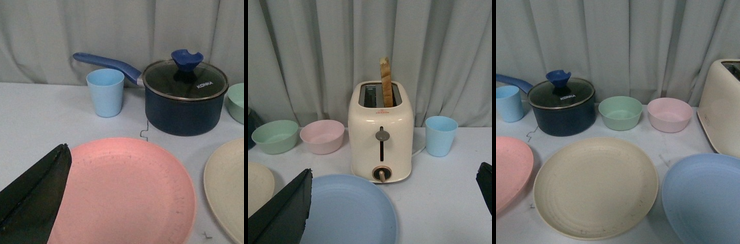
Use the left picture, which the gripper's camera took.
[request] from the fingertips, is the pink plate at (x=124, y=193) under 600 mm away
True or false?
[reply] True.
